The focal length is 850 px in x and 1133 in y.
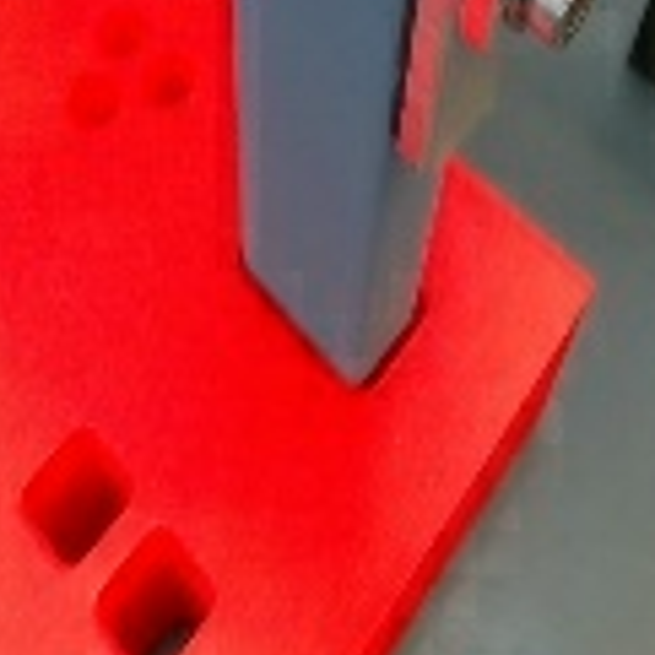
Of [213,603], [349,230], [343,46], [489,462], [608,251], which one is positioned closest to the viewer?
[343,46]

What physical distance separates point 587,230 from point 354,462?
125mm

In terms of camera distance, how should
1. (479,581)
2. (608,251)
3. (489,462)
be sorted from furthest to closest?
(608,251)
(479,581)
(489,462)

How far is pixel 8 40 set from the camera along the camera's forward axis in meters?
0.228

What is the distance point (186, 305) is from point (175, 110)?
4.6cm

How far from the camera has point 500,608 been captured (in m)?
0.226

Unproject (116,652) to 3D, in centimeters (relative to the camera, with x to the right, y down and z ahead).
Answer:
(-4.1, 4.7, 16.9)

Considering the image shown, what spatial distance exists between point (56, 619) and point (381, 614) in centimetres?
6.4

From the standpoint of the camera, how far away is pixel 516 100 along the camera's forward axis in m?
0.293

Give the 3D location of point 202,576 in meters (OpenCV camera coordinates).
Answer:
(-0.025, 0.037, 0.175)

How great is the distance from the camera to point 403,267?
0.168 meters

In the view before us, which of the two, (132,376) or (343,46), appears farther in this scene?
(132,376)

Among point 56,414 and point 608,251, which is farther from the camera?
point 608,251

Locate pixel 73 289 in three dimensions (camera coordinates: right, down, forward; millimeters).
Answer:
(-60, -7, 198)

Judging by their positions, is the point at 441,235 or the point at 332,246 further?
the point at 441,235

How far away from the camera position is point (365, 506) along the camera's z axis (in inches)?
7.18

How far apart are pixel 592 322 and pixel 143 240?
137mm

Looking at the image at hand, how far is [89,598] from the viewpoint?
17.2cm

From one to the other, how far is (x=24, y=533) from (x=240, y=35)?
90 millimetres

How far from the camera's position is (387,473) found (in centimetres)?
18.5

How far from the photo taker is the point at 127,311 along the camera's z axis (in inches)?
7.76

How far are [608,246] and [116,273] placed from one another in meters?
0.156

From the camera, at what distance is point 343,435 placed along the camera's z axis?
188 mm
